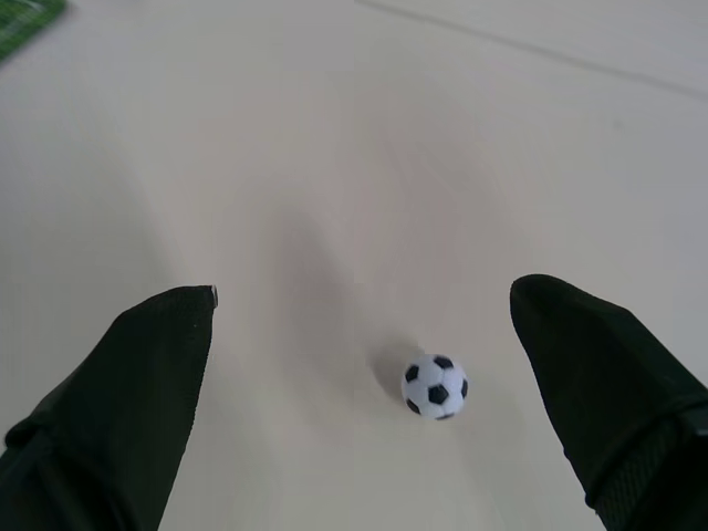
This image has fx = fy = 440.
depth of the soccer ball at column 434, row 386 About 14.9 cm
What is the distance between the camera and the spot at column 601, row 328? About 7.0 cm
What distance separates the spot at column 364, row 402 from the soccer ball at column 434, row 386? About 2.7 cm
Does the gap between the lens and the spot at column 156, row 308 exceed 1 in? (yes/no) Yes
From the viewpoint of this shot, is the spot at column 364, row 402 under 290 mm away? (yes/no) Yes
